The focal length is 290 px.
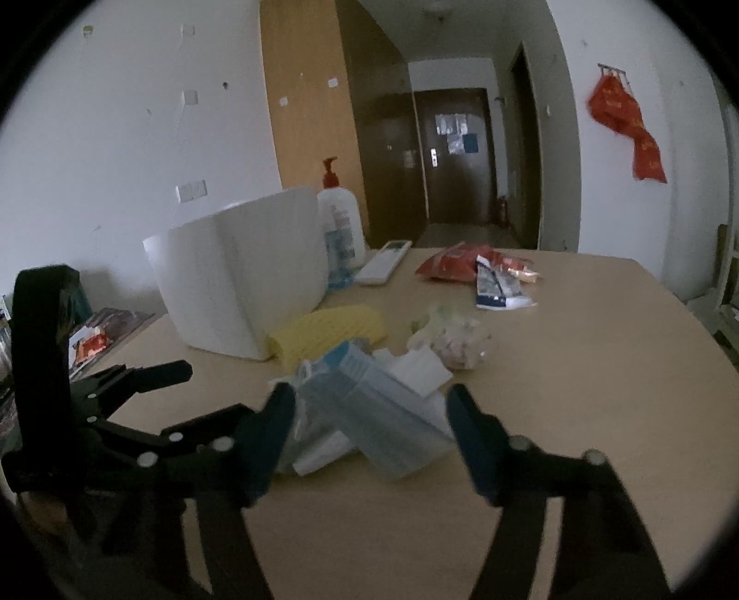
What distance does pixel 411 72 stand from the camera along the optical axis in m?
2.837

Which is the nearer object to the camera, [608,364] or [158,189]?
[608,364]

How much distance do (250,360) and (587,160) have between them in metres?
1.683

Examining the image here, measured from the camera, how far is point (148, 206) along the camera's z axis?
2.819ft

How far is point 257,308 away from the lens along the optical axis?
0.870ft

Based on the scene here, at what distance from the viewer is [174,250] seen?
243 mm

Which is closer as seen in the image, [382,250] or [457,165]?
[382,250]

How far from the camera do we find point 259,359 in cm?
28.3

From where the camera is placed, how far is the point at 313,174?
163.0 cm

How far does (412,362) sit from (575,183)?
1.650m

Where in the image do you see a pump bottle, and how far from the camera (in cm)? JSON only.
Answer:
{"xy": [339, 231], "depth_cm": 40.0}

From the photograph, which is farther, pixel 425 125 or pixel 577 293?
pixel 425 125

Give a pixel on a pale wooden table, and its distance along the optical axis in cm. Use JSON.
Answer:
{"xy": [577, 369], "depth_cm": 20.2}

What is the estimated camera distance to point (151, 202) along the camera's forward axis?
34.41 inches

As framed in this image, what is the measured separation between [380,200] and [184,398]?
1.878 meters

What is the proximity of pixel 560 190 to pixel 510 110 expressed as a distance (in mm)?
1755

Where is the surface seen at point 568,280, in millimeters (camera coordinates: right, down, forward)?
(298, -51, 349)

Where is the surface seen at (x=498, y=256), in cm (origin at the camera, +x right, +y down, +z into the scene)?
(18.4, -8.3, 37.3)

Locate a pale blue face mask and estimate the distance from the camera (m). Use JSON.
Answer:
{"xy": [384, 416], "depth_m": 0.132}

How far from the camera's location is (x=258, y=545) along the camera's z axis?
0.116 m
